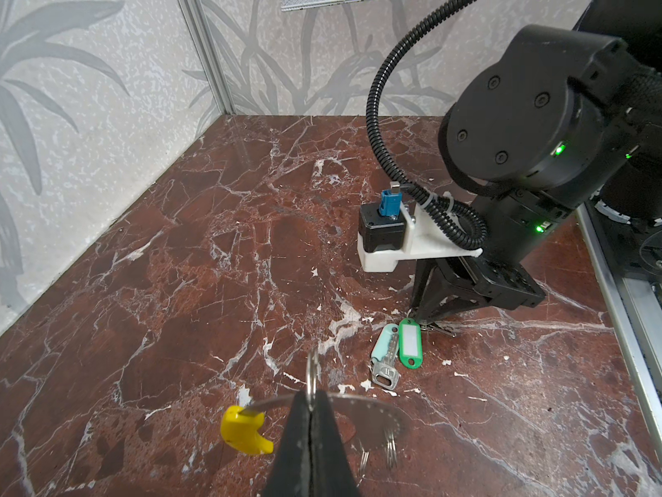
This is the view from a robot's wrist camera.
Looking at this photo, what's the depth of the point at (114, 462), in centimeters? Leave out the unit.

25.1

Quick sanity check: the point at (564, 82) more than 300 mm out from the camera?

no

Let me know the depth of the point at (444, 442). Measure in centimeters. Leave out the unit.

24.3

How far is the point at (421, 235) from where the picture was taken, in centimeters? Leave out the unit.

22.6

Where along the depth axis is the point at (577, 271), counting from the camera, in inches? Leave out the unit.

13.1

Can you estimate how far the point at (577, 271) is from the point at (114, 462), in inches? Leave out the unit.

20.3

